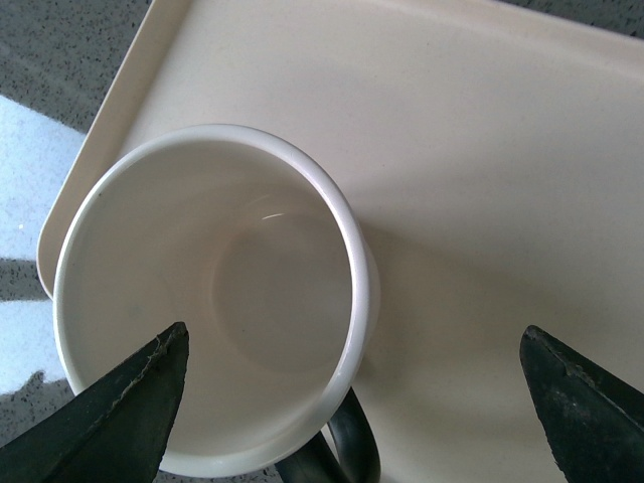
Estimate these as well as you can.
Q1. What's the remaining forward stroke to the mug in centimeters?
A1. 8.4

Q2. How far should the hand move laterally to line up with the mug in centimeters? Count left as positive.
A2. +5.5

